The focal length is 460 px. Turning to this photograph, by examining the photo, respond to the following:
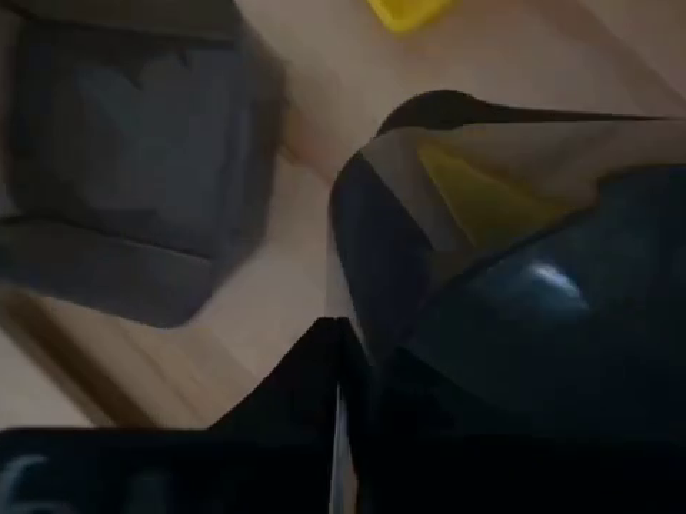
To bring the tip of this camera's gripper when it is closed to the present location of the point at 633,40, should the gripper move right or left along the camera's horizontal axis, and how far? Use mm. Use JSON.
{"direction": "right", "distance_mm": 129}

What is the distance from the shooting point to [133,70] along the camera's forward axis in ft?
0.870

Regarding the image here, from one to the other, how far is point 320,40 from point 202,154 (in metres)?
0.092

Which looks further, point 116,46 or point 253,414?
point 116,46

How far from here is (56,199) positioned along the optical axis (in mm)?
292

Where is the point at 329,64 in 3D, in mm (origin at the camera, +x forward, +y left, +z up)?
(244, 8, 101)

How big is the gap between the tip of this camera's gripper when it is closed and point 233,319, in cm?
19.0

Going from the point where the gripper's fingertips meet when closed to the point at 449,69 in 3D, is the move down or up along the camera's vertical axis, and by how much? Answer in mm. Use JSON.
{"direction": "up", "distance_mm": 113}

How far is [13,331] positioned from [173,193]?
13.4 cm

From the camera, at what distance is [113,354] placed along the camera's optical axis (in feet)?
1.007

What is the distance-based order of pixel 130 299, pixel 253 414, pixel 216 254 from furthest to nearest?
pixel 216 254
pixel 130 299
pixel 253 414

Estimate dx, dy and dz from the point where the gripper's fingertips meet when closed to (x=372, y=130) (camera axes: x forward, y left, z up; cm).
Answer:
(13.7, -1.4, 8.7)

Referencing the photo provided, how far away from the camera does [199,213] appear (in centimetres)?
27.5

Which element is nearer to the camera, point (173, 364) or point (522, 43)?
point (522, 43)

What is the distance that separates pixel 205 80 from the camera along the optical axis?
0.258m

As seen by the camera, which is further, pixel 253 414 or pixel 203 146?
pixel 203 146

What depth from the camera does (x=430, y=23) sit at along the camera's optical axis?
231 mm

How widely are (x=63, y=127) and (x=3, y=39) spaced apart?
0.067 meters

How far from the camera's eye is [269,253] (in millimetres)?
272

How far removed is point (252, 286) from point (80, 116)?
15.3 cm

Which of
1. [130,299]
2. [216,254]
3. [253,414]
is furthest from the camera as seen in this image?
[216,254]

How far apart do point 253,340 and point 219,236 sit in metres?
0.068

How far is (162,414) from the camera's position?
30.9cm

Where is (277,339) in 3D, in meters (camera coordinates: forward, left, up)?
(0.282, 0.041, -0.051)

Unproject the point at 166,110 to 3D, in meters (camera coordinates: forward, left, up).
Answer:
(0.266, 0.105, 0.087)

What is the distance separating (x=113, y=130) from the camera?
10.82 inches

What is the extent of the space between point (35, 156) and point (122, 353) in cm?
14.4
